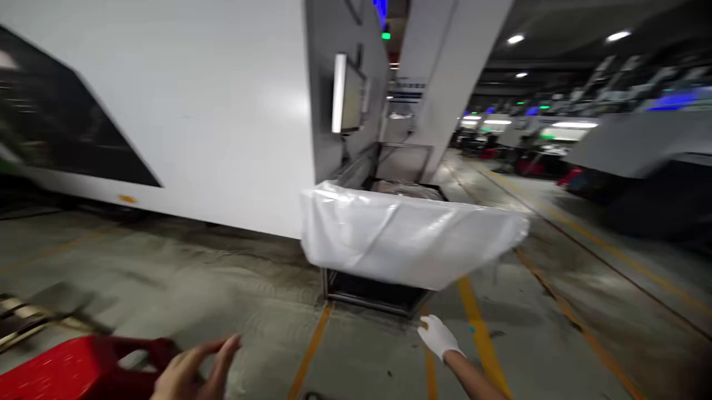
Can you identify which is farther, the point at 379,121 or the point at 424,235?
the point at 379,121

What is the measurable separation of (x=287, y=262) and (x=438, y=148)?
2116 mm

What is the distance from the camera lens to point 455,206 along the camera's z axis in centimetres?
56.8

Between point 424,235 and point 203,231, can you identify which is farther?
point 203,231

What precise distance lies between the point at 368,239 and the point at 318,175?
0.394 meters

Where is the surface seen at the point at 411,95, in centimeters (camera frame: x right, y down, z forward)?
(53.2, -129.4, 160.0)

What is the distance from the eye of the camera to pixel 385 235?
2.147ft

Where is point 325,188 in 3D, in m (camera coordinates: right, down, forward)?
(-0.097, -0.063, 0.615)

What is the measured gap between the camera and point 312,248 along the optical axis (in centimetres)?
81.2

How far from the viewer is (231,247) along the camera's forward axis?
5.874 feet

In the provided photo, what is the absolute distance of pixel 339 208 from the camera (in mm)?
623

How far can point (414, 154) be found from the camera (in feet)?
6.318

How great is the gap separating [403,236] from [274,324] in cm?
125.7

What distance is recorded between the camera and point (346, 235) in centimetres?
69.0

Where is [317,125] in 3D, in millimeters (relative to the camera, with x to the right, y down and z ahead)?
(-122, -341, 586)

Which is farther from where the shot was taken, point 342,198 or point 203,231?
point 203,231

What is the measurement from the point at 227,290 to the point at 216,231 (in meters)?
1.028

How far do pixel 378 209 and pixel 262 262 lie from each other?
1465 millimetres

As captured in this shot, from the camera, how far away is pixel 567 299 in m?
1.431

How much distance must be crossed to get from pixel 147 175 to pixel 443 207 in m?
1.564

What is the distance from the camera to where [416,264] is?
2.354ft
